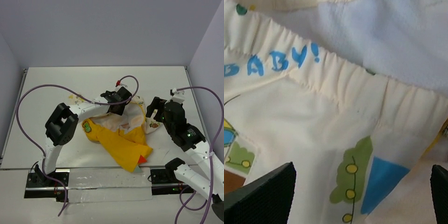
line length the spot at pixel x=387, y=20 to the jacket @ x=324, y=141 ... 86 mm
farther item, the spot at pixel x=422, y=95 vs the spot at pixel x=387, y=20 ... The spot at pixel x=387, y=20
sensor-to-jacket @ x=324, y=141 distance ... 160 mm
